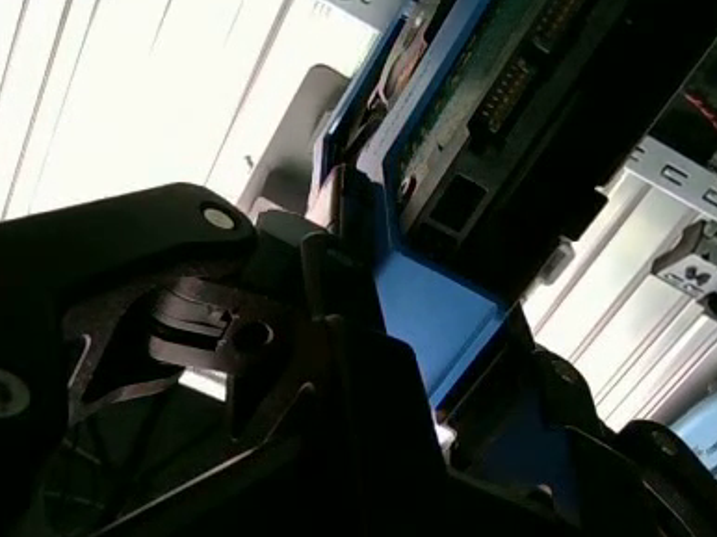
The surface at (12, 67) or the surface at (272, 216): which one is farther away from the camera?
the surface at (12, 67)
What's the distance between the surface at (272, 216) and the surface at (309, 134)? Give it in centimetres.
36.0 centimeters
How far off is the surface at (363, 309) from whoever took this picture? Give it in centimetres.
10.9 centimeters
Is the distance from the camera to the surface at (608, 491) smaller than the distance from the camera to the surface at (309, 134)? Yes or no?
yes
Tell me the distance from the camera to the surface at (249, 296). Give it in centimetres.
11.2 centimeters
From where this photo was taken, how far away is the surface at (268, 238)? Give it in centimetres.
12.3 centimeters
